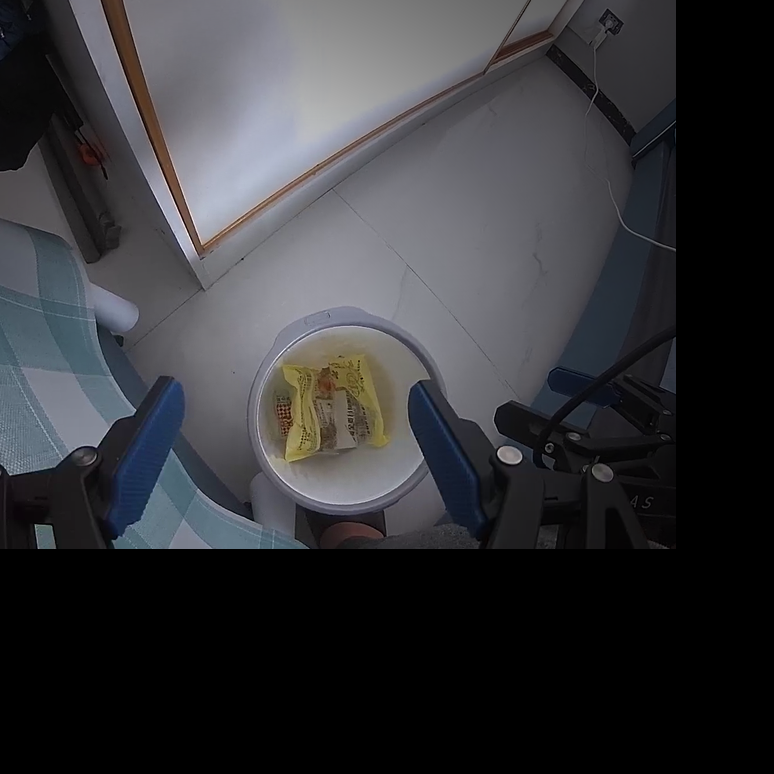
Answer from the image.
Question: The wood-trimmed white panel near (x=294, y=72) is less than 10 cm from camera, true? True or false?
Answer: false

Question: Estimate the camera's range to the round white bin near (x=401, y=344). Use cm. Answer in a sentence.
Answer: Looking through the camera, the round white bin near (x=401, y=344) is about 34.9 cm away.

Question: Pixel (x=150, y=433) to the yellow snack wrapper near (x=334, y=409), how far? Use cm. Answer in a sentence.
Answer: Measured point to point, pixel (x=150, y=433) and the yellow snack wrapper near (x=334, y=409) are 41.4 cm apart.

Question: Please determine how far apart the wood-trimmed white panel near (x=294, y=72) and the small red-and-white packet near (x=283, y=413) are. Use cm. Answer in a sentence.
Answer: The straight-line distance between the wood-trimmed white panel near (x=294, y=72) and the small red-and-white packet near (x=283, y=413) is 38.6 cm.

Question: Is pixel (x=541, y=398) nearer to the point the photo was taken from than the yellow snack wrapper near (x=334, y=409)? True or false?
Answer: false

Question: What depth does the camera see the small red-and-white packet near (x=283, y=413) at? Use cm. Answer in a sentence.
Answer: The range from the camera to the small red-and-white packet near (x=283, y=413) is 41.7 cm.

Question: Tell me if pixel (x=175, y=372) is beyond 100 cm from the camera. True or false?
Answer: false

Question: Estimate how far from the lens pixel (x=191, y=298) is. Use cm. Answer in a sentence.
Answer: Pixel (x=191, y=298) appears at a camera distance of 52.1 cm.

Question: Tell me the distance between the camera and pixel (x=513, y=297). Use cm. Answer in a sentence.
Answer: From the look of it, pixel (x=513, y=297) is 64.3 cm from the camera.

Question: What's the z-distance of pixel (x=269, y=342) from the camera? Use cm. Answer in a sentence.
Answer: From the viewpoint of this photo, pixel (x=269, y=342) is 52.4 cm away.

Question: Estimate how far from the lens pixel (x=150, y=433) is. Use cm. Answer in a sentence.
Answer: Pixel (x=150, y=433) lies at roughly 7.8 cm from the camera.

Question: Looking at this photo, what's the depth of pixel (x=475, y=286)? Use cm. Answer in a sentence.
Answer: Pixel (x=475, y=286) sits 63.1 cm from the camera.

